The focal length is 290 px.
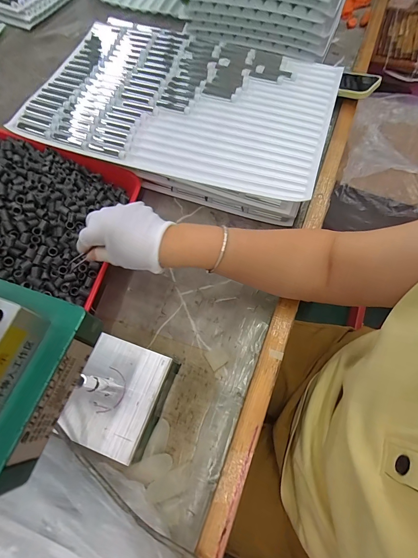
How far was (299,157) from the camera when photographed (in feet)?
1.487

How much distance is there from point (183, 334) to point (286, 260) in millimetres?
183

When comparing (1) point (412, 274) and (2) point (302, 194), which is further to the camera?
(2) point (302, 194)

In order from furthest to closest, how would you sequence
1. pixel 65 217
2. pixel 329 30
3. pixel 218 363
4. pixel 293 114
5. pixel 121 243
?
pixel 329 30, pixel 293 114, pixel 65 217, pixel 218 363, pixel 121 243

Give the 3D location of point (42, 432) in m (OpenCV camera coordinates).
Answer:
(-0.091, 0.084, 0.162)

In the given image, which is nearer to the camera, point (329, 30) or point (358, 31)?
point (329, 30)

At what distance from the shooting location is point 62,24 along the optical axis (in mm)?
745

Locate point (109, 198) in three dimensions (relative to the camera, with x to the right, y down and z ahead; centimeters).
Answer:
(-16.1, -13.0, 48.3)

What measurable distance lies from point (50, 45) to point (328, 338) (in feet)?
2.965

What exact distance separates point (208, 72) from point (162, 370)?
516mm

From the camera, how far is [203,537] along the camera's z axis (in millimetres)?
306

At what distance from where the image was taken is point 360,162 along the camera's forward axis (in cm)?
79.4

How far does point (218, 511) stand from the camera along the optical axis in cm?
31.5

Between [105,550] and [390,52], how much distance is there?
1460 millimetres

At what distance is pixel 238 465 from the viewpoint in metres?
0.332

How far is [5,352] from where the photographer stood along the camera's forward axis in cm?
14.2

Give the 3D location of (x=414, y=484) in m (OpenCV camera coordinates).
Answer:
(0.133, 0.133, 0.183)

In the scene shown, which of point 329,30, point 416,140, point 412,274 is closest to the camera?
point 412,274

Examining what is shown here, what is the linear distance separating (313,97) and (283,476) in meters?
0.608

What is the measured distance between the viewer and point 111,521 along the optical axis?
11.39 inches

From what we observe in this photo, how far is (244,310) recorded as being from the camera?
0.432 meters

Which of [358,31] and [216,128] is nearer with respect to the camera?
[216,128]

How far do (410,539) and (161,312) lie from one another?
1.135ft
